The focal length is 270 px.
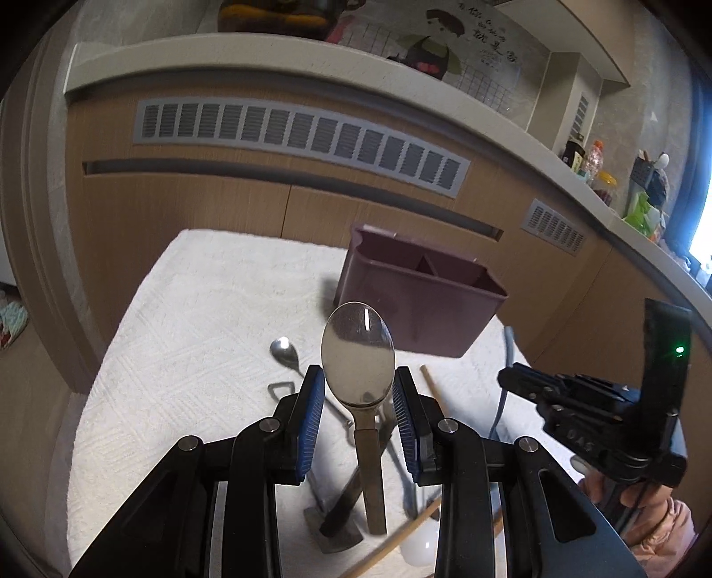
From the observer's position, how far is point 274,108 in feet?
1.053

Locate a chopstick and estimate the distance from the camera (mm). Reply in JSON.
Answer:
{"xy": [430, 380], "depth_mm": 289}

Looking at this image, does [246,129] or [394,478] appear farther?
[246,129]

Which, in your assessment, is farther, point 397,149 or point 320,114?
point 397,149

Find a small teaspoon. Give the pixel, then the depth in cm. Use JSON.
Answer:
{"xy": [282, 349], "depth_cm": 26.7}

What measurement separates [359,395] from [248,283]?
264mm

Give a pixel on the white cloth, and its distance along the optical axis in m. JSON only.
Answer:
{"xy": [187, 320], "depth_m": 0.251}

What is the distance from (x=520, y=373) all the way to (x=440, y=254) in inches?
7.29

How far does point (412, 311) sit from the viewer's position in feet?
0.922

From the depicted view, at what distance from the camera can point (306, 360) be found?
266 mm

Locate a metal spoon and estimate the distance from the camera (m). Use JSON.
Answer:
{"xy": [358, 355], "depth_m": 0.121}

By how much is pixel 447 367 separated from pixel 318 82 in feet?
1.445

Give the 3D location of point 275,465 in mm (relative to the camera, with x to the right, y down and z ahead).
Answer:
(-23, 47, 66)

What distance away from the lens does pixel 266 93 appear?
0.304 metres

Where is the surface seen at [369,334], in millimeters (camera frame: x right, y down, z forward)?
(6, 15, 126)

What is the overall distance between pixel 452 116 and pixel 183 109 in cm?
42.7

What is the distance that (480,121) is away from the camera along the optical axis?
0.351 meters

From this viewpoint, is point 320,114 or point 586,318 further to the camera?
point 586,318

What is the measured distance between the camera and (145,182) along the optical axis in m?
0.335

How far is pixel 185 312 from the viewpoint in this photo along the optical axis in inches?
10.15

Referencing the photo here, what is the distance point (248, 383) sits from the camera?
0.735ft

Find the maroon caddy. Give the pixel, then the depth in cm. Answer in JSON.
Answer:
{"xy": [422, 307], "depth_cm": 27.9}
